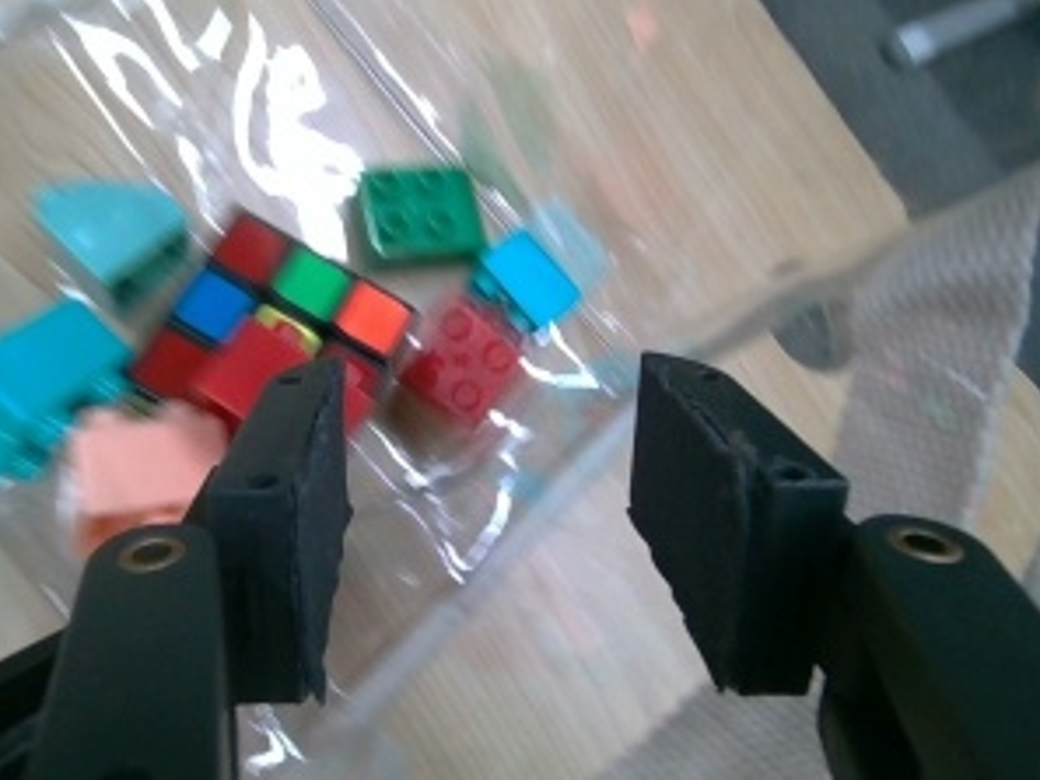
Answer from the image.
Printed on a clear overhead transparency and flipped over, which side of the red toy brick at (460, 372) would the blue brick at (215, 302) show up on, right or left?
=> Right.
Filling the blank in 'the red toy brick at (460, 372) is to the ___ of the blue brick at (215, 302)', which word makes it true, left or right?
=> Right.
